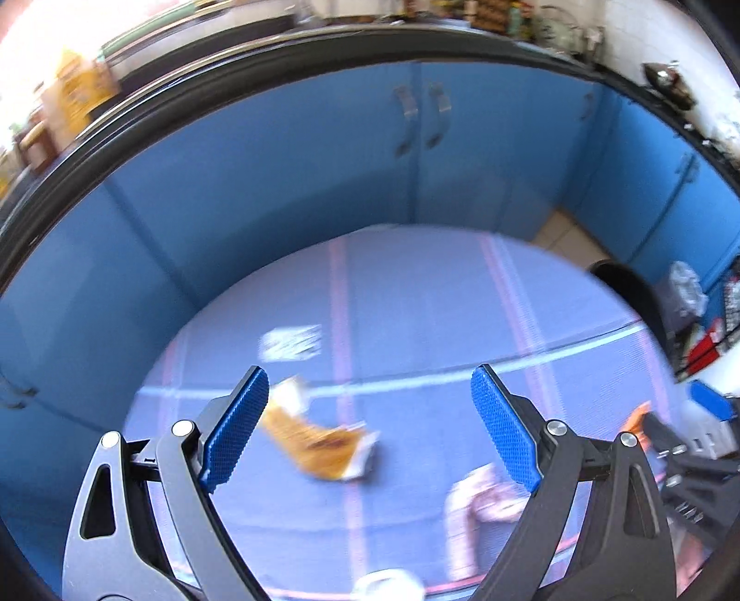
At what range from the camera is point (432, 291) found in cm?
23.9

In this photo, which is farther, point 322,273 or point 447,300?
point 322,273

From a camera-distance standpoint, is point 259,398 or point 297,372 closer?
point 259,398

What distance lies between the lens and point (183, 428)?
0.065 meters

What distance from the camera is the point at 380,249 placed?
267 millimetres

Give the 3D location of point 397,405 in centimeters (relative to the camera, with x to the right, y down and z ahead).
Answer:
(2.0, 7.6, 18.9)

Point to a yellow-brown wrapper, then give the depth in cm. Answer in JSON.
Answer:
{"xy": [319, 444], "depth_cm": 14.8}

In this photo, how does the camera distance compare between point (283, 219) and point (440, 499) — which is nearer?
point (440, 499)

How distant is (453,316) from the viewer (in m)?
0.225

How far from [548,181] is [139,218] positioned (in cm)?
106.7

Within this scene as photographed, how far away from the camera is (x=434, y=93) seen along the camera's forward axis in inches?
12.52

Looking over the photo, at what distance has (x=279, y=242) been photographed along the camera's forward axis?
360mm

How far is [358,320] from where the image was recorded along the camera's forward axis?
0.747 ft

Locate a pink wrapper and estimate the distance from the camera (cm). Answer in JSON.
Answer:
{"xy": [480, 503], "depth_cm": 12.8}

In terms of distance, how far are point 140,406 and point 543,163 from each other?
1.013 metres

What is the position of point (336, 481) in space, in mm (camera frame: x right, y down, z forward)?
(-21, 122, 161)

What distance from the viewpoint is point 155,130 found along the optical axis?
0.168 metres

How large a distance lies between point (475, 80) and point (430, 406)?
0.462 m

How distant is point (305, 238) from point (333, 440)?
291 millimetres
